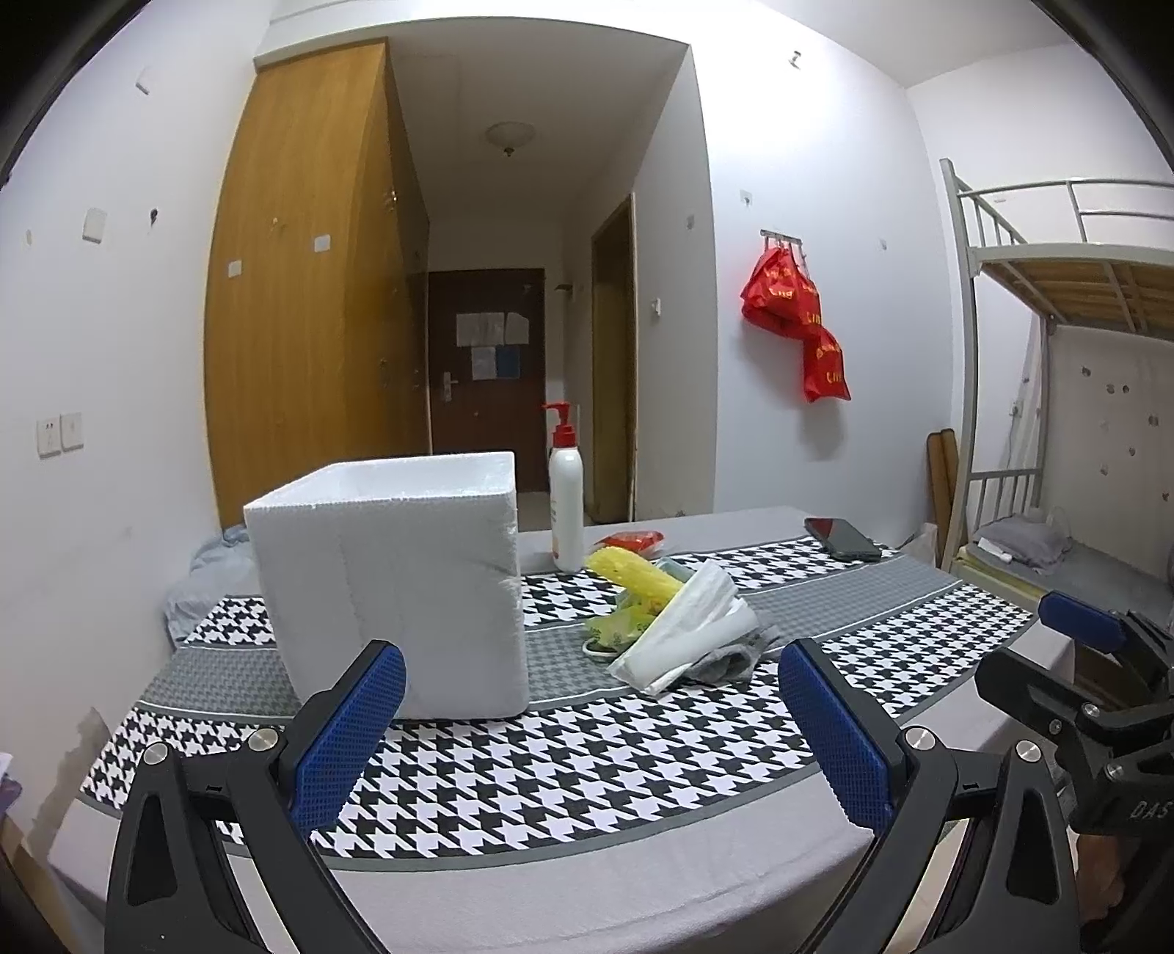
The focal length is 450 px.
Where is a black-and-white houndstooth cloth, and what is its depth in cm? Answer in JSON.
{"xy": [558, 764], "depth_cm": 24.9}
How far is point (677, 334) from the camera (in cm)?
175.1
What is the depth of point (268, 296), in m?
1.121
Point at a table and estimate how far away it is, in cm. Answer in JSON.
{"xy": [588, 867], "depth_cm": 17.4}
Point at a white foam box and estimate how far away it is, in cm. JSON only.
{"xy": [389, 588], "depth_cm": 24.8}
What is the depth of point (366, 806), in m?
0.199
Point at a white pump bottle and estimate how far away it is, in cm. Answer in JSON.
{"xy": [567, 507], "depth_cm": 51.7}
